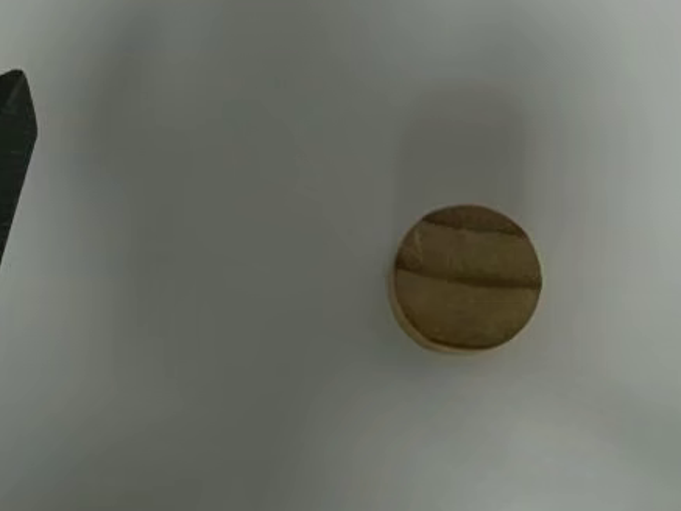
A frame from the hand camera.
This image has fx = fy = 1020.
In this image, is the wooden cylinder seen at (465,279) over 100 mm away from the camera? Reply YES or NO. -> YES.
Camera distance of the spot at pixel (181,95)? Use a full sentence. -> The spot at pixel (181,95) lies at roughly 256 mm from the camera.
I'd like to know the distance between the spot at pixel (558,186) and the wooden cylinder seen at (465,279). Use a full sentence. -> Taking depth into account, the spot at pixel (558,186) and the wooden cylinder seen at (465,279) are 39 mm apart.
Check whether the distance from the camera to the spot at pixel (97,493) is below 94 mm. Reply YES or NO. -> NO.
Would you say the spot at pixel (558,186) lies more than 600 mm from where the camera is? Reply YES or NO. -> NO.
